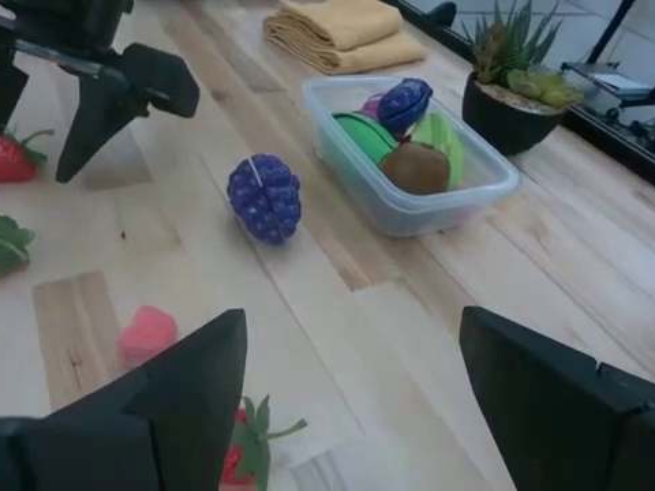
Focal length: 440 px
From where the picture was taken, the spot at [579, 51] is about 3441 mm away.
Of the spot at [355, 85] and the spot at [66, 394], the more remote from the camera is the spot at [355, 85].
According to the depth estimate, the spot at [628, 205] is 453 mm from the camera.
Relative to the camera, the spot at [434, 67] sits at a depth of 615 mm.
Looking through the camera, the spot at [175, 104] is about 292 mm away.
